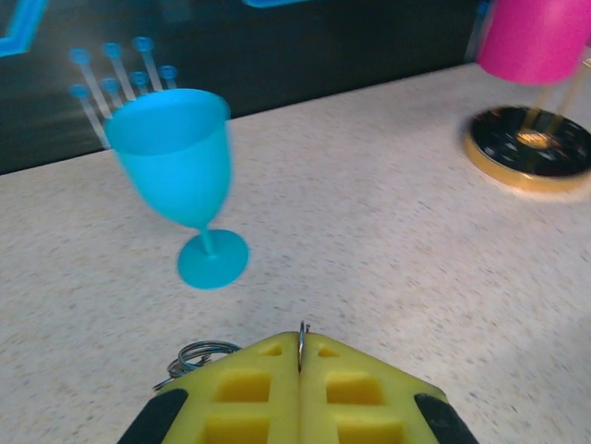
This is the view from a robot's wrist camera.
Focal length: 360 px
the spot at pixel 339,185 z-depth: 437 mm.
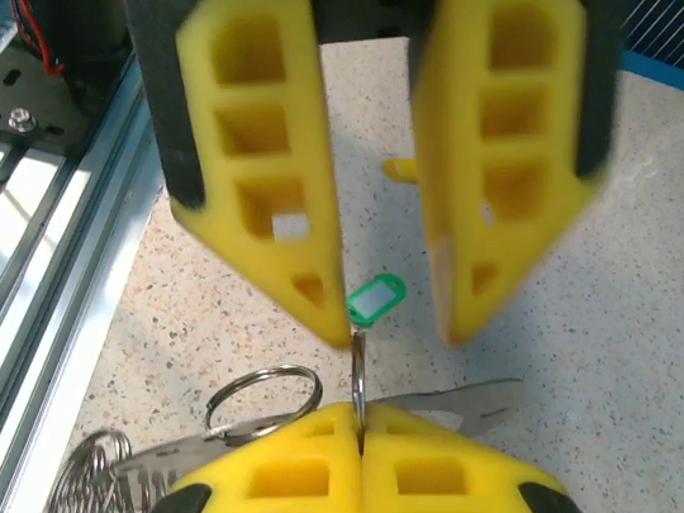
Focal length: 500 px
the flat silver key at pixel 468,399 z-depth: 297 mm.
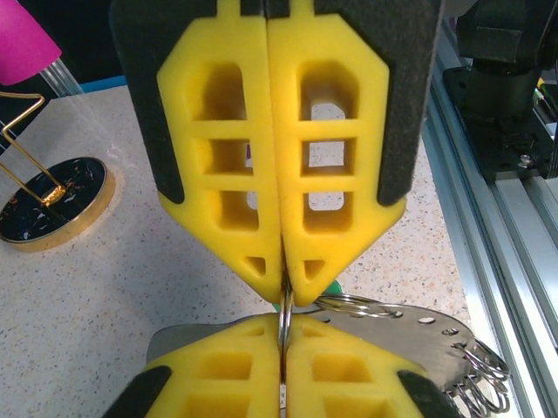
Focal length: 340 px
the spot at pixel 197,317 z-depth: 309 mm.
